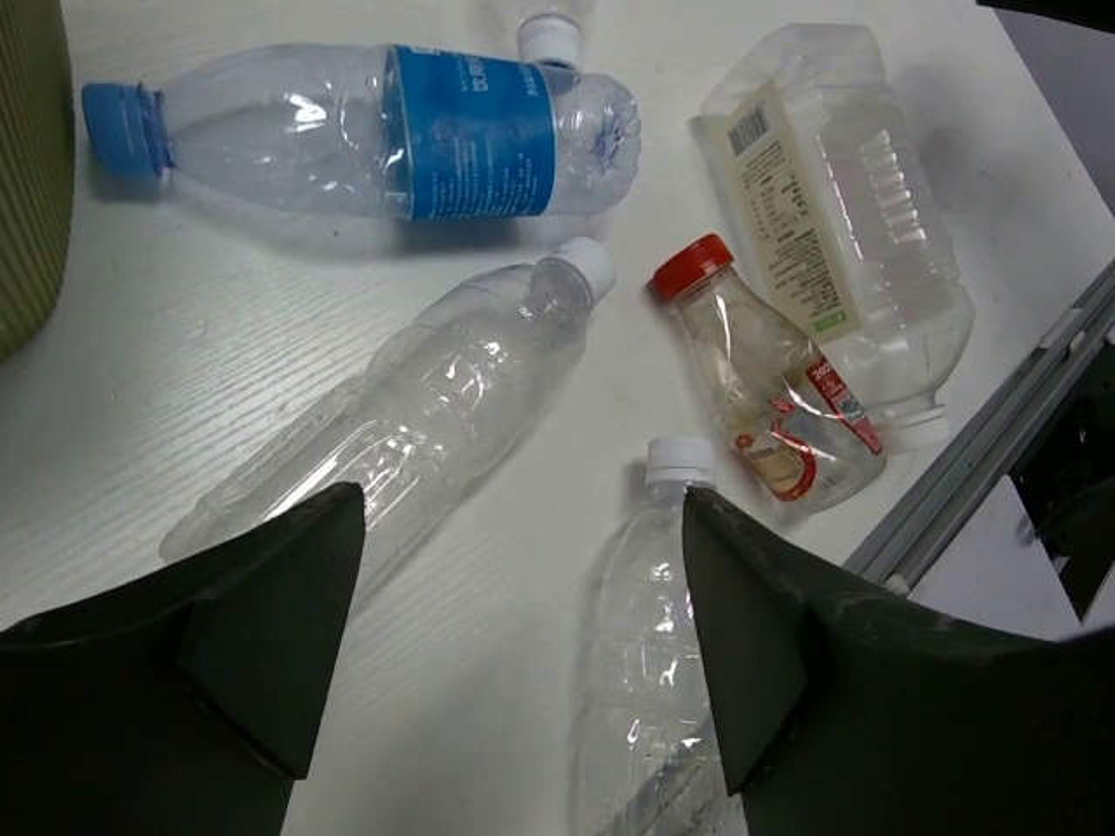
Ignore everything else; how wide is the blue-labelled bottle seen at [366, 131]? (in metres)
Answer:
0.069m.
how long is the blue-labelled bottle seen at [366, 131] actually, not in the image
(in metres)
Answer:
0.222m.
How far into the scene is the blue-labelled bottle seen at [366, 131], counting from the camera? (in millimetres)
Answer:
274mm.
